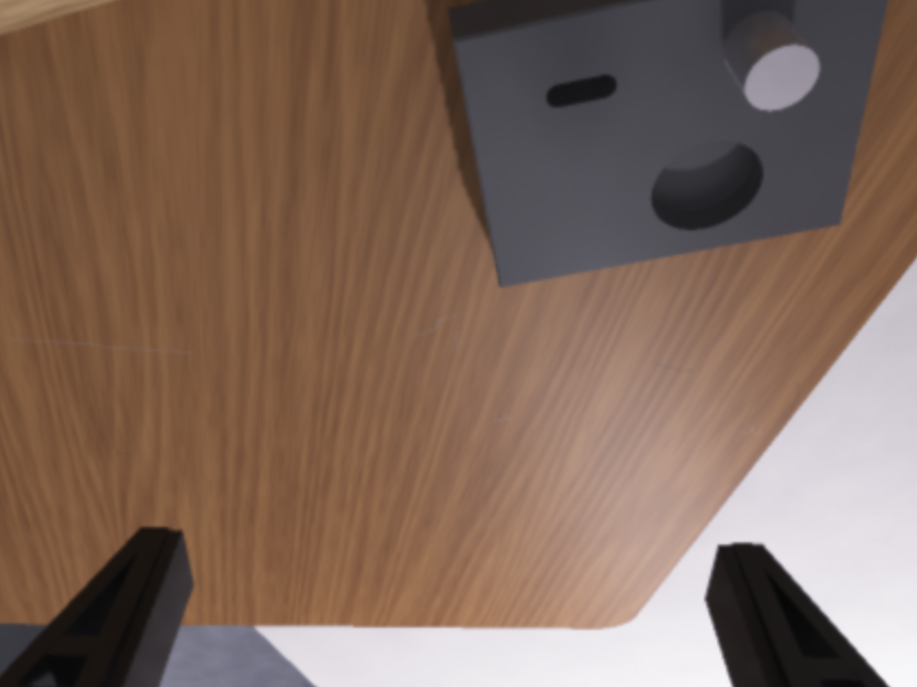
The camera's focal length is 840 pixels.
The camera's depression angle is 42°.
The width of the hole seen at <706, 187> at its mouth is 2.1 centimetres.
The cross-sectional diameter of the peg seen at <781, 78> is 1.1 centimetres.
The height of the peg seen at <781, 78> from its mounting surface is 1.1 centimetres.
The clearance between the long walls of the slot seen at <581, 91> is 0.5 centimetres.
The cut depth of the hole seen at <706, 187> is 0.5 centimetres.
